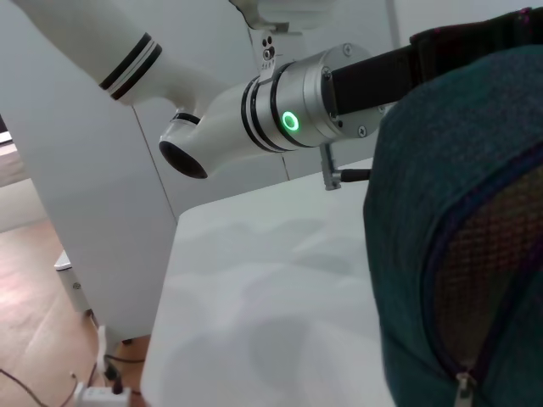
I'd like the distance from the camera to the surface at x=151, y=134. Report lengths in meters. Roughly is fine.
approximately 1.38 m
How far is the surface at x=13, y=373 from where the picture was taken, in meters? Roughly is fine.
approximately 1.56 m
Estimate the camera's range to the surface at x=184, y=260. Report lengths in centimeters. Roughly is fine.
approximately 53 cm
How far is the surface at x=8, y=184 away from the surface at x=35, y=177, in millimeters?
approximately 1801 mm
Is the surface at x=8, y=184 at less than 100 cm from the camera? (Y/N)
N
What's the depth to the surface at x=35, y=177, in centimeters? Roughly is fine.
approximately 141 cm
